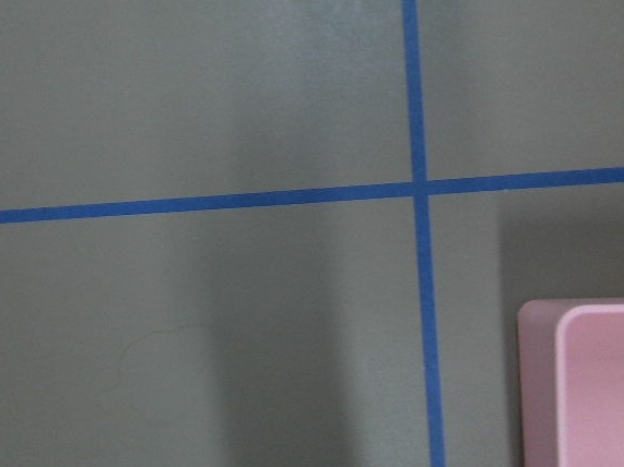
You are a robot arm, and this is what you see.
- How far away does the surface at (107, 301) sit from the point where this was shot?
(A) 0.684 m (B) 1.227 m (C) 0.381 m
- C
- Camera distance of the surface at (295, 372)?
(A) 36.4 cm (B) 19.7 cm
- A
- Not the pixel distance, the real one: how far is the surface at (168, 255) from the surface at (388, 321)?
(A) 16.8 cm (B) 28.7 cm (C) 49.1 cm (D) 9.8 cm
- A
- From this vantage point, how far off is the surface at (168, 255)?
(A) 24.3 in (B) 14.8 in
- B
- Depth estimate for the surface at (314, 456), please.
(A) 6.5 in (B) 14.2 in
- B
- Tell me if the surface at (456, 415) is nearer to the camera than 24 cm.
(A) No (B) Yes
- A
